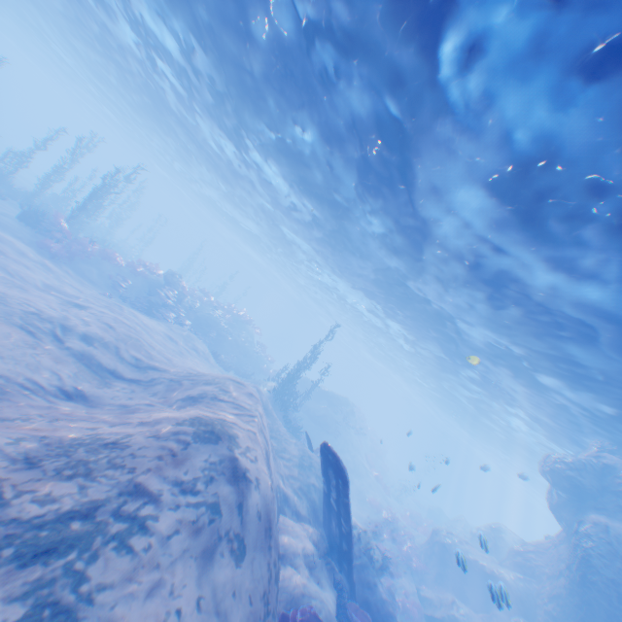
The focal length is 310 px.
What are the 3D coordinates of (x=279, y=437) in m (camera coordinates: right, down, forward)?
(-1.55, 6.21, 15.23)

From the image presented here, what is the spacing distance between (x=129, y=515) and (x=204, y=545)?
121 centimetres

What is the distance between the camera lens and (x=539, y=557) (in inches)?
674

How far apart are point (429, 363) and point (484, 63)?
2828 centimetres

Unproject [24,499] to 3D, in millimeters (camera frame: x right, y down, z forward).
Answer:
(-3760, 2471, 4086)

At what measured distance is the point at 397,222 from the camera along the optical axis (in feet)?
45.9

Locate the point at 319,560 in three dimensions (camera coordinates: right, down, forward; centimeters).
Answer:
(25, 758, 946)

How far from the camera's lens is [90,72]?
3072 centimetres

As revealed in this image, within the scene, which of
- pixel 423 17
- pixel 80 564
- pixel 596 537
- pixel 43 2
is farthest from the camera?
pixel 43 2

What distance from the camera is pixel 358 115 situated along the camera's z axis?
10.3 m

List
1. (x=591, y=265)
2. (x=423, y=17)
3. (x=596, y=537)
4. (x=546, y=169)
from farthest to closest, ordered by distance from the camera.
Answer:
(x=596, y=537) → (x=591, y=265) → (x=546, y=169) → (x=423, y=17)

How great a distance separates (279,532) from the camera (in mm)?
9406

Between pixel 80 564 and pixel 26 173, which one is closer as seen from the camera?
pixel 80 564

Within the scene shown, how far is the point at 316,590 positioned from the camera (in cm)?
837

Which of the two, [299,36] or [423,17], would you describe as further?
[299,36]

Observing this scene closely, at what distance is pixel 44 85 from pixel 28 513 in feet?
333

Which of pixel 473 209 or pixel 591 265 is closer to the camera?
pixel 591 265

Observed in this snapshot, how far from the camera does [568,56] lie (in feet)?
18.3

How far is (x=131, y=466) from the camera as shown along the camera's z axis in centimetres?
505

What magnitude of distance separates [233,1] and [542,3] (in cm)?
935

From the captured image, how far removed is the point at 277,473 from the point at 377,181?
1199 centimetres

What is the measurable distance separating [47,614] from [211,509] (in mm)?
2200

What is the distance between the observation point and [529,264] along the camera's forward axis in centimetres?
1044
